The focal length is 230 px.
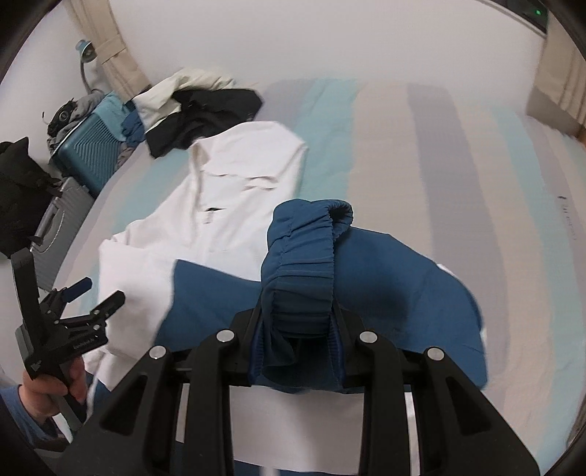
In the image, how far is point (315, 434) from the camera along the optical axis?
192 millimetres

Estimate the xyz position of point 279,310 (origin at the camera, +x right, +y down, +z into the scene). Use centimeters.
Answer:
(-0.8, 3.1, 9.6)

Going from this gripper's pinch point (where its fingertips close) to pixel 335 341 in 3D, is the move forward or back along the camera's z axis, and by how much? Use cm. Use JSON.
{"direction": "back", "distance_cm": 5.0}

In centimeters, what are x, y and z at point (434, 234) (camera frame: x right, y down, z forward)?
(22.4, -0.9, 32.4)

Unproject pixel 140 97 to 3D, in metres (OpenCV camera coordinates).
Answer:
(-0.538, -0.485, 0.514)

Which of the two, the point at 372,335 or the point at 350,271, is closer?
the point at 372,335

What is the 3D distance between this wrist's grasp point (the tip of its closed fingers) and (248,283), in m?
0.17

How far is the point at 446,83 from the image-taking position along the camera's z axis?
50.2 cm

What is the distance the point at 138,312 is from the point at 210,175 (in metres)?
0.32

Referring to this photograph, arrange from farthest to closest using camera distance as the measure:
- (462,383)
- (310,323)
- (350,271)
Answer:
(350,271) → (310,323) → (462,383)

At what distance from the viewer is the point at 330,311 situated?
0.09 m

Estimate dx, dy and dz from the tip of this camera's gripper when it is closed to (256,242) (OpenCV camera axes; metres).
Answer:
(-0.062, -0.033, 0.203)

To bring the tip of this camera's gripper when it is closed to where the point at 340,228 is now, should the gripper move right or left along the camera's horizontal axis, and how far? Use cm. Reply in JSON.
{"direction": "right", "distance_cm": 2.3}

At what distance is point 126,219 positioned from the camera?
0.47m

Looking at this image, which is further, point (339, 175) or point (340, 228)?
point (339, 175)

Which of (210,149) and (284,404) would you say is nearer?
(284,404)

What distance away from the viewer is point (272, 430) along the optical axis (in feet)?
0.66

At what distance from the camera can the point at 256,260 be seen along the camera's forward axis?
1.057 ft

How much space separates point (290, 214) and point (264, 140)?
397mm

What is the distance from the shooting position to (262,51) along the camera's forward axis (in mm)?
577

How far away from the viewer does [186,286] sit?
29.3 cm

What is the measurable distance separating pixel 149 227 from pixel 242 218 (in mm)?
194

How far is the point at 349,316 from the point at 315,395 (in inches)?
7.81

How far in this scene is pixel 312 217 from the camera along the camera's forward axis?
0.387 ft

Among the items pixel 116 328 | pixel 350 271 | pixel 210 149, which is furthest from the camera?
pixel 210 149

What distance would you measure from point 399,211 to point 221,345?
1.178 feet

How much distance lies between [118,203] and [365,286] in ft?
2.35
